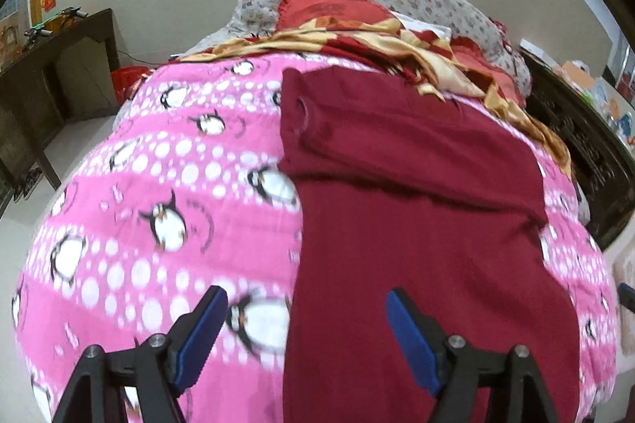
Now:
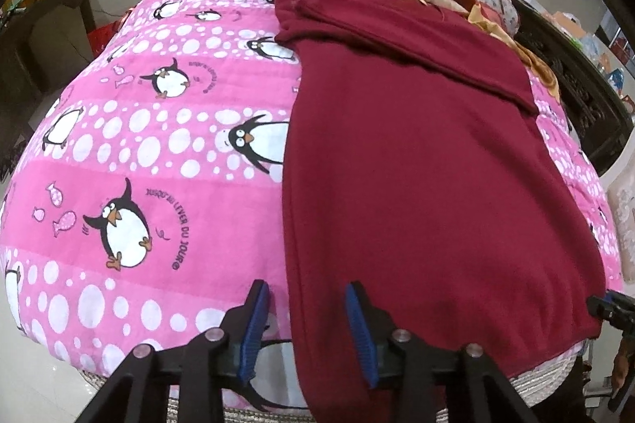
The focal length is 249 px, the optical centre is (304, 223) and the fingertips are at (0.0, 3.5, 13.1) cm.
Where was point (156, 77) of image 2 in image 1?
[154, 218]
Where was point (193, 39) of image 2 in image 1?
[193, 163]
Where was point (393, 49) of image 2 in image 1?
[400, 184]
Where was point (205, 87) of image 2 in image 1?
[202, 243]
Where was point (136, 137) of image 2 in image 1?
[139, 295]
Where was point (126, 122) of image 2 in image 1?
[128, 274]
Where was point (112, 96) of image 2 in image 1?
[112, 234]
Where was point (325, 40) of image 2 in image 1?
[328, 180]
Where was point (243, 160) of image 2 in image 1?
[237, 342]
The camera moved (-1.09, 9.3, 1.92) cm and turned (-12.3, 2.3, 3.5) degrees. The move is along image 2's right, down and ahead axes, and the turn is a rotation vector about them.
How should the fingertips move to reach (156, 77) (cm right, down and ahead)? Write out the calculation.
Same point in image 1: (154, 218)
Lens distortion: too large to triangulate
Depth ≈ 16.4 cm
Right of the camera ≈ -13.2 cm
Down from the camera ≈ -13.1 cm
From the fingertips = (right, down, depth) - fingertips = (-13.2, -13.1, 16.4) - (0.0, 3.5, 13.1) = (-13.2, -16.6, 3.3) cm
Would closing now pinch that exact spot? no
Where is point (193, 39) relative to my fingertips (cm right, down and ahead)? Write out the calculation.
Same point in image 1: (193, 163)
Lens distortion: too large to triangulate
Depth ≈ 18.8 cm
Right of the camera ≈ -11.7 cm
Down from the camera ≈ -19.4 cm
From the fingertips = (right, down, depth) - fingertips = (-11.7, -19.4, 18.8) - (0.0, 3.5, 13.1) = (-11.7, -22.9, 5.7) cm
Would closing now pinch that exact spot? no
